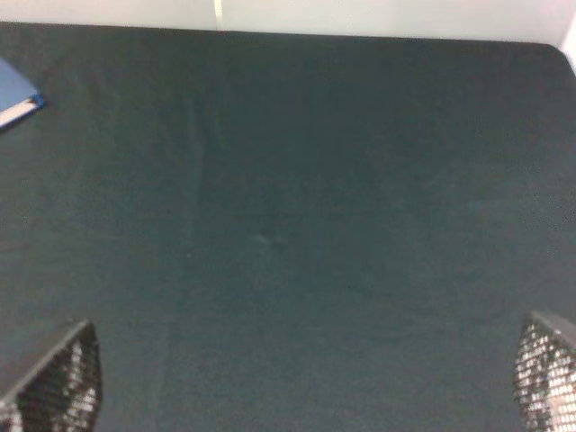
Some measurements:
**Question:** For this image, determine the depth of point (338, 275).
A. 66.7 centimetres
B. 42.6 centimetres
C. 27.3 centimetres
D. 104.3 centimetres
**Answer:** B

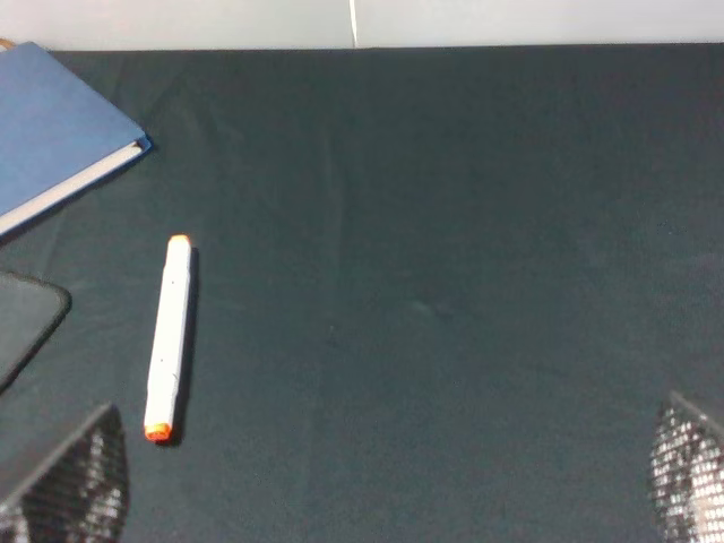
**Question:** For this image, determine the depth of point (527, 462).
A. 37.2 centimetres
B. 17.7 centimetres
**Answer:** A

